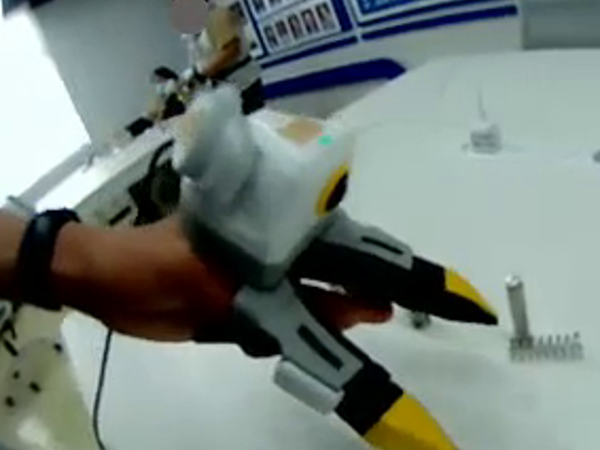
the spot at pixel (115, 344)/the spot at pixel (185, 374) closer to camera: the spot at pixel (185, 374)
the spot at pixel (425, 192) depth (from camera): 532 mm
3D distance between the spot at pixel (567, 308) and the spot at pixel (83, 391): 551 mm
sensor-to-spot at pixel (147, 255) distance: 219 mm
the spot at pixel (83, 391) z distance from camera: 500 mm
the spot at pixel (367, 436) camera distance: 183 mm
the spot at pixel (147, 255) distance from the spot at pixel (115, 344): 410 mm
